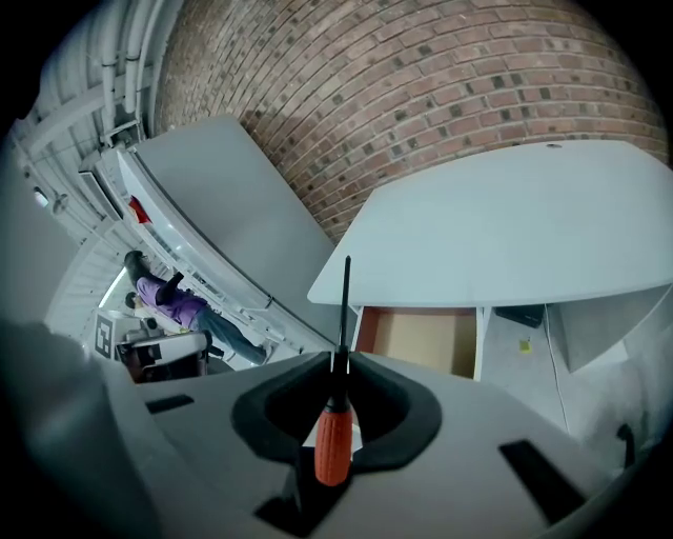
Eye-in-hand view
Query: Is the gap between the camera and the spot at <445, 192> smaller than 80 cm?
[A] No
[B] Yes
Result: [B]
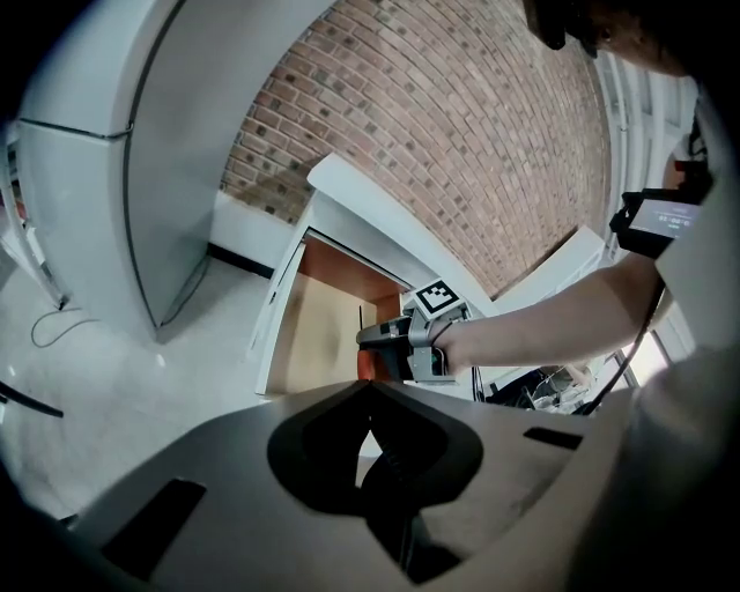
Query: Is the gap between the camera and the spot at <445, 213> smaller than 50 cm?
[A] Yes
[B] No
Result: [B]
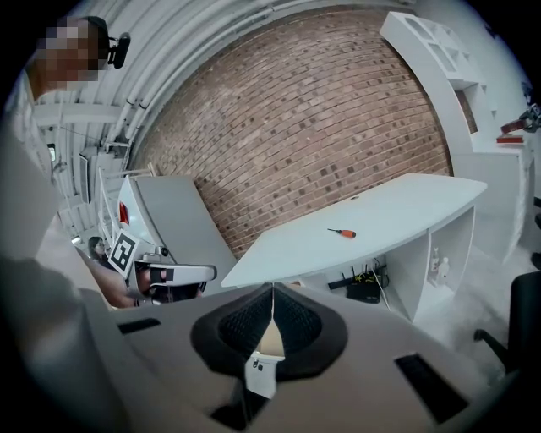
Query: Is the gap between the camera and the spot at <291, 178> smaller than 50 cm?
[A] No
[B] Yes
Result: [A]
